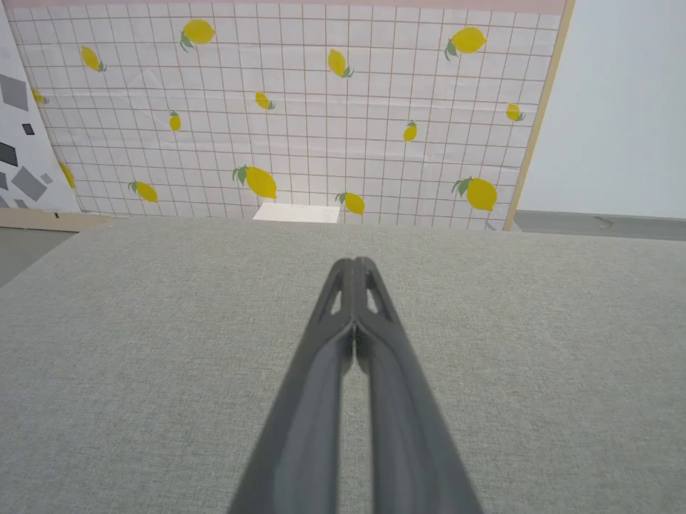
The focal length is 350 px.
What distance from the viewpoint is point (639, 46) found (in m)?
0.859

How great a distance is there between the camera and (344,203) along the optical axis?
978 mm

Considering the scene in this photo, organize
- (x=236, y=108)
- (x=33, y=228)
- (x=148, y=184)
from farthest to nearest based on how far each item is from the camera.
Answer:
(x=33, y=228), (x=148, y=184), (x=236, y=108)

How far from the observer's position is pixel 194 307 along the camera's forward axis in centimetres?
32.0

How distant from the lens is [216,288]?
342 mm

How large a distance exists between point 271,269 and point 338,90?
0.607 m

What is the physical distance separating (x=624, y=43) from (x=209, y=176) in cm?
115.1

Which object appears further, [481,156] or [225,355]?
[481,156]

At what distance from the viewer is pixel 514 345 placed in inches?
10.97

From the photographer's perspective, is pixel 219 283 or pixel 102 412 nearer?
pixel 102 412

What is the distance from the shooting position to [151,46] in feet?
2.576

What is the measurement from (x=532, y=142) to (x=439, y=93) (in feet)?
0.864

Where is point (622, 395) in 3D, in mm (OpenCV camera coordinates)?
(193, 96, 241)

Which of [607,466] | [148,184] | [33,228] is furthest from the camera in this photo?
[33,228]

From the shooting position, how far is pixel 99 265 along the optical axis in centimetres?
38.1

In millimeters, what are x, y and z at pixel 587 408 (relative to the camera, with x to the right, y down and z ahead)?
(162, 101, 232)

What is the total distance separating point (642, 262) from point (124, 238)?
2.001ft

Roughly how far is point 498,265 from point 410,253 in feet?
0.306

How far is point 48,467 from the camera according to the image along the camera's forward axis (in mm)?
203

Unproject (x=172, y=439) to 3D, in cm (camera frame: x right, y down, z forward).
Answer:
(-10.7, 11.5, 22.0)

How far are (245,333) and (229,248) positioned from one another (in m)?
0.147

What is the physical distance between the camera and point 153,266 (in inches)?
14.82

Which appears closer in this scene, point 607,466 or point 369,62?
point 607,466
